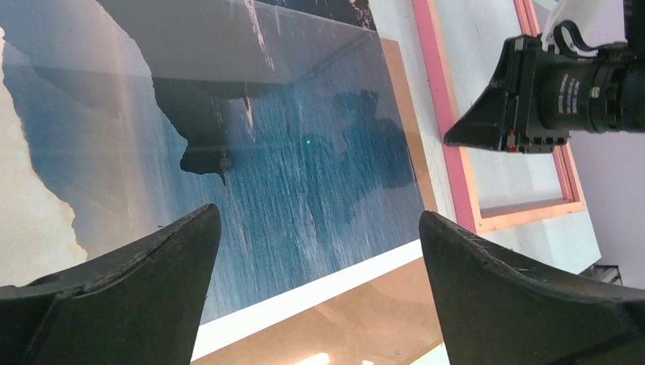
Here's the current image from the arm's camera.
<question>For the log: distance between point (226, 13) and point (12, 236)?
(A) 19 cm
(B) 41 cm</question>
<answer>(A) 19 cm</answer>
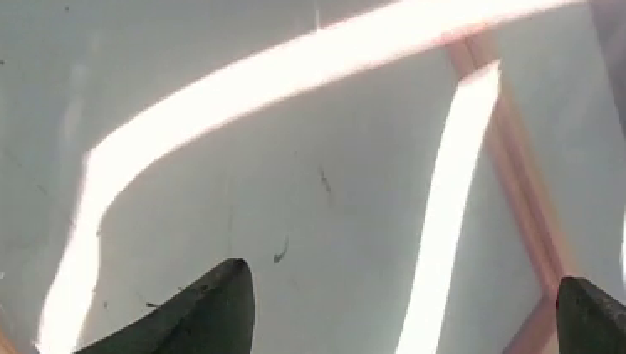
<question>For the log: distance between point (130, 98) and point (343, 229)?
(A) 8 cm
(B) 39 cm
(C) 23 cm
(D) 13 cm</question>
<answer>(D) 13 cm</answer>
